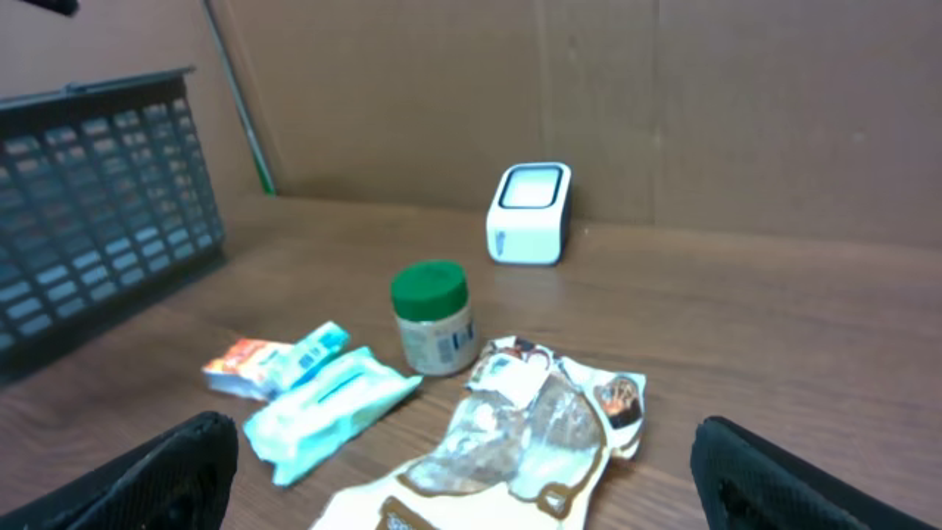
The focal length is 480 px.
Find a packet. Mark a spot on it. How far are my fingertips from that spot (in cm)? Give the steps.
Where the fingertips would meet: pixel (465, 438), depth: about 9.5 cm
Packet: pixel (299, 429), depth: about 35.9 cm
Ahead = object depth - fingertip depth = 35.9 - 9.5 = 26.4 cm
Right of the fingertips: about -12.6 cm
Down from the fingertips: about 9.0 cm
Total distance = sqrt(ahead^2 + right^2 + down^2) = sqrt(26.4^2 + (-12.6)^2 + 9.0^2) = 30.6 cm
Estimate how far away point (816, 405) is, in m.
0.329
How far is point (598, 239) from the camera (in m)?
0.607
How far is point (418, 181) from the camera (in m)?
0.819
